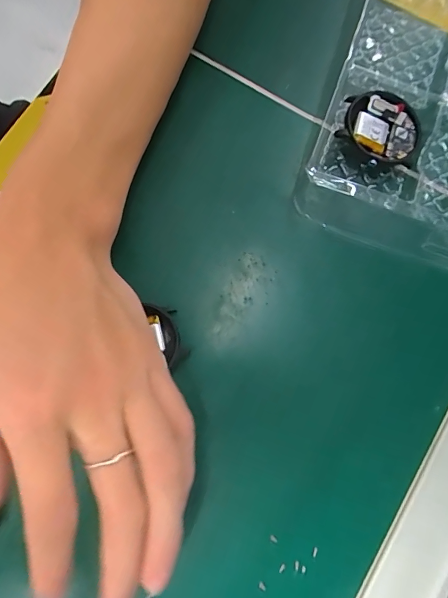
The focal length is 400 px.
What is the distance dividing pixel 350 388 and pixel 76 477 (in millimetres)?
248

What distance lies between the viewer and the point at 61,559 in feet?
0.525

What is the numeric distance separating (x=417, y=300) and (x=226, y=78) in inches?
7.45

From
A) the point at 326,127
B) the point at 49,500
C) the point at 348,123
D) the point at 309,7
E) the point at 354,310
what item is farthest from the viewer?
the point at 309,7

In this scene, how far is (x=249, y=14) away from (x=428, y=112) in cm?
28.5

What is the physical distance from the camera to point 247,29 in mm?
464

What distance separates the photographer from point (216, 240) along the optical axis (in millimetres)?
412

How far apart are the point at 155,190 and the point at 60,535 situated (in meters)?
0.311

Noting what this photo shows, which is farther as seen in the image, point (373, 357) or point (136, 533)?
point (373, 357)

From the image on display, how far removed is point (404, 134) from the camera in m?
0.228

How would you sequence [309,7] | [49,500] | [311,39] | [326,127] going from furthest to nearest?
[311,39] → [309,7] → [326,127] → [49,500]

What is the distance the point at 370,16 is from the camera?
25.4 centimetres

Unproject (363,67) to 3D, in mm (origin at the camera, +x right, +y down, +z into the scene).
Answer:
(85, -141, 243)

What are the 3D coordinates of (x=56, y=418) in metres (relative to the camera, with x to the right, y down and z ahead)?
(-0.063, 0.044, 0.148)

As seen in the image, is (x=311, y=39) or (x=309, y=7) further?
(x=311, y=39)

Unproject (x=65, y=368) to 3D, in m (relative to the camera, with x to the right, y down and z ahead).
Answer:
(-0.060, 0.026, 0.151)

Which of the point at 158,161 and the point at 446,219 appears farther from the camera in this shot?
the point at 158,161

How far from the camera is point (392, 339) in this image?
0.291 meters

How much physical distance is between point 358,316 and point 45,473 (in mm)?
239

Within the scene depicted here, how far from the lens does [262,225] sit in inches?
14.07

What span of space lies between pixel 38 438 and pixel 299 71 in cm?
48.0

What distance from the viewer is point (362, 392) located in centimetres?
33.2

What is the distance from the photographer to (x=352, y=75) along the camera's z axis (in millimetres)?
240
